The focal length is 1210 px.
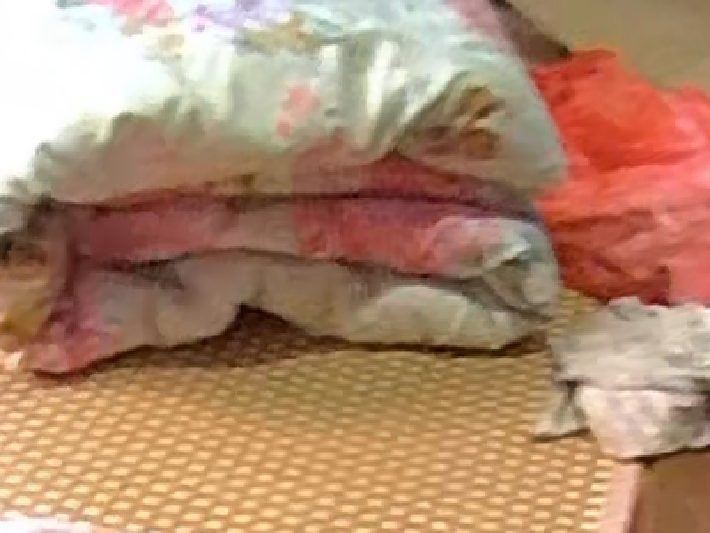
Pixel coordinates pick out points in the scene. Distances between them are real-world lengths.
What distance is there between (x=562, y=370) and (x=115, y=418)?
315mm

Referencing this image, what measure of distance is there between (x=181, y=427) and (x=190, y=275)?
0.111 m

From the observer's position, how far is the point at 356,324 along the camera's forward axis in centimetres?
87.6

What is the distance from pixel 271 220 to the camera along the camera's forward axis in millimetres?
842

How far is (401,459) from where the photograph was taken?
0.824 m

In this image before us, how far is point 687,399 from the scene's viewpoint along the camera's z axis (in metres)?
0.831

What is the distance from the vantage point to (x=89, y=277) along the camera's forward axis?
0.846 m

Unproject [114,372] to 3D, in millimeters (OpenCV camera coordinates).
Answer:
(-168, 74, 835)

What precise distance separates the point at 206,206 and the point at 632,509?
0.343 m

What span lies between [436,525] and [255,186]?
0.816 feet

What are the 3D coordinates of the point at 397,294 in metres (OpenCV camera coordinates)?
(0.029, 0.020, 0.874)

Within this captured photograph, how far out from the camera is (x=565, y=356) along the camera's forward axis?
88.0cm

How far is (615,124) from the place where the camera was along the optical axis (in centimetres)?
99.0

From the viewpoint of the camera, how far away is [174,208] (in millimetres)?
827

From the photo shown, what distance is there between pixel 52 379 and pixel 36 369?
0.013 metres

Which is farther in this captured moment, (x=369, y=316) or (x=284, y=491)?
(x=369, y=316)

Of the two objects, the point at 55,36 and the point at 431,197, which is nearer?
the point at 55,36

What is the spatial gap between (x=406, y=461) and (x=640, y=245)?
0.893ft

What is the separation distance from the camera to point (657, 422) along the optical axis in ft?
2.725

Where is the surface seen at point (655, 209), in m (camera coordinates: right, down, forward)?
(0.231, -0.044, 0.966)
